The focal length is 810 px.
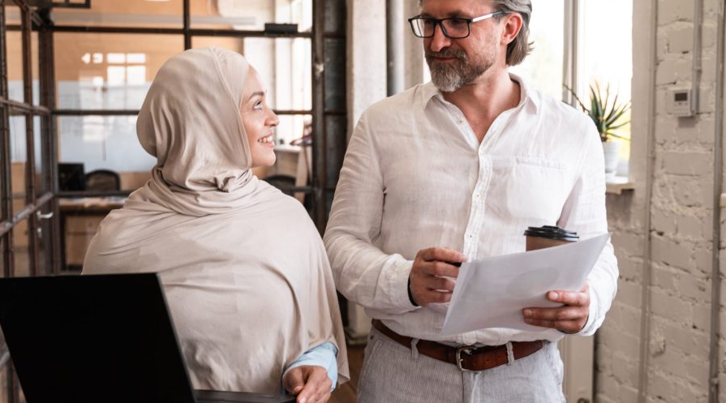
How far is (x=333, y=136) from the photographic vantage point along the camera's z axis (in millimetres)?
5622

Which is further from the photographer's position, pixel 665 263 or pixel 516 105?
pixel 665 263

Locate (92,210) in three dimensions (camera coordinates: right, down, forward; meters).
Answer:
(-1.74, 0.06, 5.15)

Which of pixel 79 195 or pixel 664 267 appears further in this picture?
pixel 79 195

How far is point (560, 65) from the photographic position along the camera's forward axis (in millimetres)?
3671

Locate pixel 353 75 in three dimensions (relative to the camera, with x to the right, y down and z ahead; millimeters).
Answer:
(-65, -839, 5370)

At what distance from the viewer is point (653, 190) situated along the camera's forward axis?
266 centimetres

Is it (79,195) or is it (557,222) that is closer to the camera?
(557,222)

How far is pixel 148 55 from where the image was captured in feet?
17.1

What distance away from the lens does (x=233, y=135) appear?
1477mm

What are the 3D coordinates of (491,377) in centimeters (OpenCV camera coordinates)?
(26, 36, 167)

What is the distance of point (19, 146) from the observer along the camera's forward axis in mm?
3588

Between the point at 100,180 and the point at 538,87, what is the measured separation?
2.87 metres

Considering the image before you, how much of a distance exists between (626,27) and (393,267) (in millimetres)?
1926

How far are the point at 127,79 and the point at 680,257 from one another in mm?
3778

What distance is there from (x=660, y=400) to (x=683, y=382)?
0.16 m

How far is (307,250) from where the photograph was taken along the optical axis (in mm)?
1548

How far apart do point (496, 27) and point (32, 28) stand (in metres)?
3.25

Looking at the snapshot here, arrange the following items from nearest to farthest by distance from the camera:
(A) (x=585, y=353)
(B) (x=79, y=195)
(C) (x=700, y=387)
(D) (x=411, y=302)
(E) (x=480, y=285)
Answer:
(E) (x=480, y=285) < (D) (x=411, y=302) < (C) (x=700, y=387) < (A) (x=585, y=353) < (B) (x=79, y=195)

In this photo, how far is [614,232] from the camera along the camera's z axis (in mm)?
2881

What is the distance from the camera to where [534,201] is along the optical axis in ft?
5.52

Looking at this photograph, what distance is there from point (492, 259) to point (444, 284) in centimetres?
25

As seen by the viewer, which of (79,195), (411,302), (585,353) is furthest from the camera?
(79,195)
